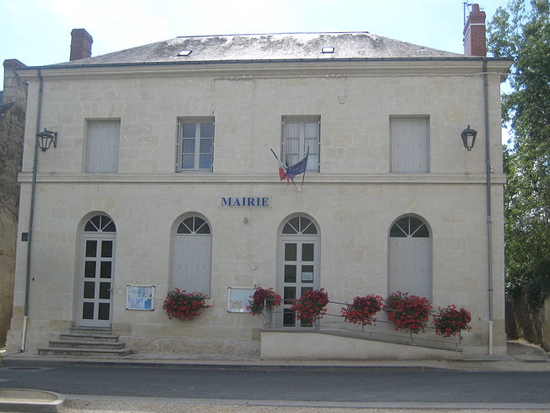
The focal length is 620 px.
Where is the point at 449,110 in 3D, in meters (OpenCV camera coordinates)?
(3.86, -2.12, 13.80)

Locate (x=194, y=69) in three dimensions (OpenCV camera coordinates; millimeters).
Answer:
(-1866, -3171, 14402)

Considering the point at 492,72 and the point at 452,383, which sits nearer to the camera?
the point at 452,383

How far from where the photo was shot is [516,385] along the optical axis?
31.3 feet

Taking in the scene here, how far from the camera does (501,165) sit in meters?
13.5

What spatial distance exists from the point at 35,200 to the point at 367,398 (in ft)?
31.3

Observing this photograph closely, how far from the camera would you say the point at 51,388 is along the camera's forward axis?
9.27 m

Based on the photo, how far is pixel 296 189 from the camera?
45.4 feet

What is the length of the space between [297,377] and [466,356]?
404 centimetres

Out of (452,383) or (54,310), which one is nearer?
(452,383)

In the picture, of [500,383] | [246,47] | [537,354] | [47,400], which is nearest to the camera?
[47,400]

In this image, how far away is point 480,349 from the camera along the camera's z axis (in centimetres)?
1300

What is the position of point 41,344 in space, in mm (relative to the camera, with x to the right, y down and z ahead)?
(-5343, 3145, 14164)

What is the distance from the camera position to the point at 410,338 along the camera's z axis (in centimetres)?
1285

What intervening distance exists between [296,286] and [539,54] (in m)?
9.10

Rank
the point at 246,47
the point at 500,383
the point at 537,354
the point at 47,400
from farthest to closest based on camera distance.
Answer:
the point at 246,47, the point at 537,354, the point at 500,383, the point at 47,400

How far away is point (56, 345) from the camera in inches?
540

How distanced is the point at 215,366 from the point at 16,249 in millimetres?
7095

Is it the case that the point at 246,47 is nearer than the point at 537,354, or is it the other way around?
the point at 537,354

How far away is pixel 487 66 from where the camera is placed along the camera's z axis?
13.7 m

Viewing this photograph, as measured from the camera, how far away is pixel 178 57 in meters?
15.2

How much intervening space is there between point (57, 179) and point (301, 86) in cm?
610

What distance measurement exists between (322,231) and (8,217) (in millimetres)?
9201
